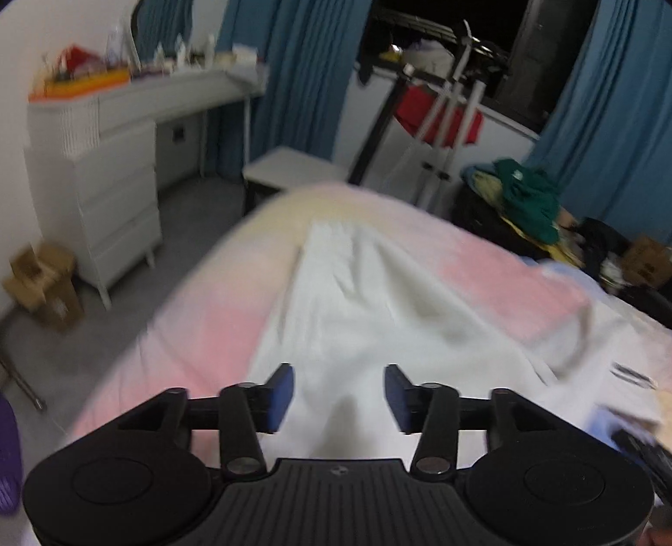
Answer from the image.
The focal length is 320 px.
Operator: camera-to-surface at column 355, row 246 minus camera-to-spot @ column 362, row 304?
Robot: 58 mm
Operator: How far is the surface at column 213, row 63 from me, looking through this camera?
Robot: 1359 mm
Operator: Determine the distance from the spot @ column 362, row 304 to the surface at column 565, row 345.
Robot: 416 mm
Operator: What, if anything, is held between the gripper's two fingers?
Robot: Nothing is held between the gripper's fingers.
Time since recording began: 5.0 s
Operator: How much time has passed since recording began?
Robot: 5.0 s
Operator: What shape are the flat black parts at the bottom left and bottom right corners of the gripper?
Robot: Round, like discs
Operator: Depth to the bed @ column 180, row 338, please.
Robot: 334 mm
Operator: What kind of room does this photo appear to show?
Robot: A bedroom
